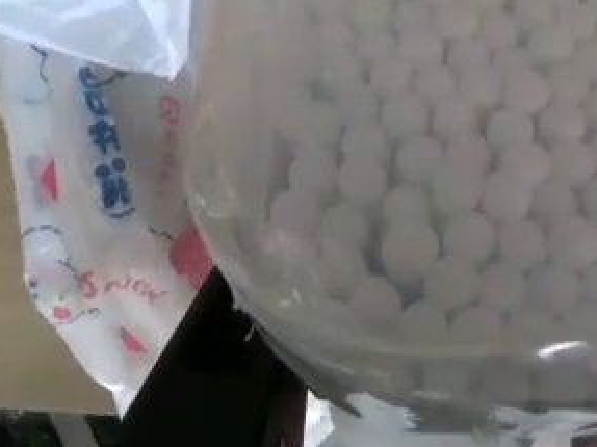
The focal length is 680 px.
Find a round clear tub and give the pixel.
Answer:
(564, 117)

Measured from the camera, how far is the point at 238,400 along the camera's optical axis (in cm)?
8.2

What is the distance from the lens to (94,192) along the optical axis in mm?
418

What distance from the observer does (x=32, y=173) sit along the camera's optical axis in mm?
399

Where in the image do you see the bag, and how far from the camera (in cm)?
(96, 138), 42.3 cm

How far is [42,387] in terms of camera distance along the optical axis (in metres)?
0.578

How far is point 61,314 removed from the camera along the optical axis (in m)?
0.398

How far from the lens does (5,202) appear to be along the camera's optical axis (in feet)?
1.776

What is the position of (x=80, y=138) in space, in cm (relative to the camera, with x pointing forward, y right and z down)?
(41.6, -12.5, -5.1)

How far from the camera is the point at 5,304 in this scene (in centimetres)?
57.8

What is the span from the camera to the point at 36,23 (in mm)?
353

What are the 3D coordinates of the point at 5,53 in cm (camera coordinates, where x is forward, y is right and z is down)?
(38.4, -15.4, -9.2)
